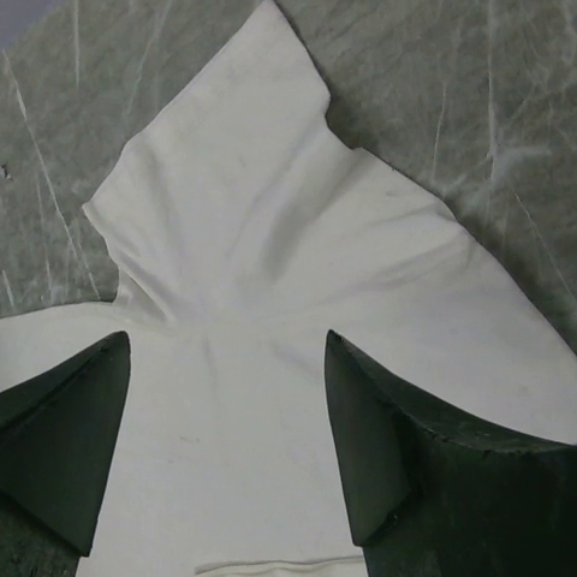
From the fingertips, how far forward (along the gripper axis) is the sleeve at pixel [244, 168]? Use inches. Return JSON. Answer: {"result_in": 5.6}
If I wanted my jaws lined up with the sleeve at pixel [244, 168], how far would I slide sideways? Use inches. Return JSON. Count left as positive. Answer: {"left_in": -0.2}
